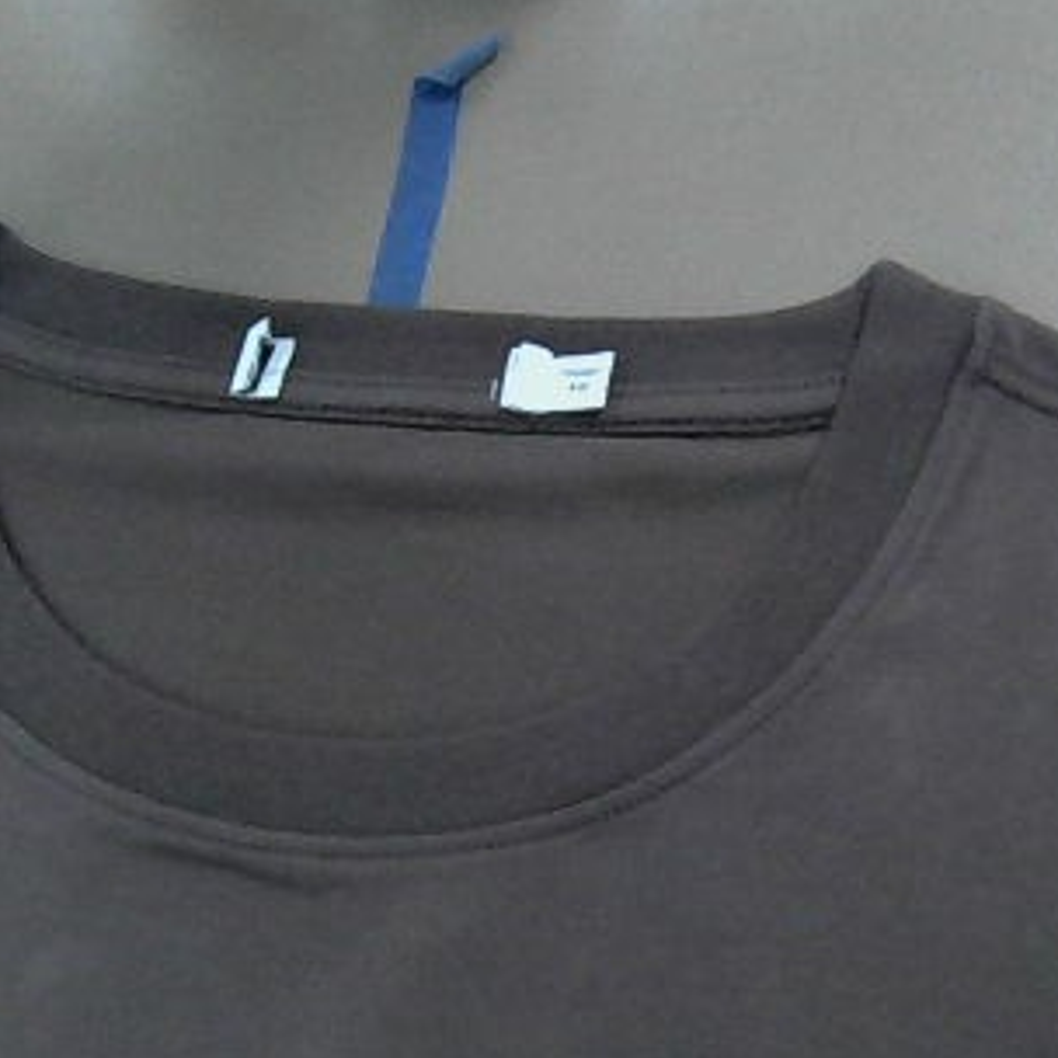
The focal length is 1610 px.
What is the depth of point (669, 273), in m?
0.289
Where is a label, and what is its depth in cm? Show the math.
Pixel: (544, 381)
Edge pixels: (503, 374), (607, 387)
Size in the image = sqrt((607 - 503)**2 + (387 - 374)**2) = 105 px
Physical size ~ 1.9 cm
Depth = focal length * physical size / size in the image = 1610 * 1.9 / 105 = 29.1 cm
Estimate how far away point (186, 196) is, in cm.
30.8
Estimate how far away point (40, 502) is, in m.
0.291
